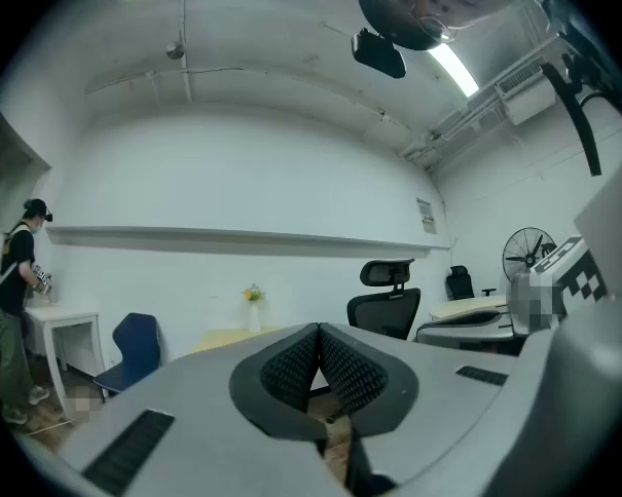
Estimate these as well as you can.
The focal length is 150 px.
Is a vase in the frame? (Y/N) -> Y
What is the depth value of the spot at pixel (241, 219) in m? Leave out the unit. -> 1.28
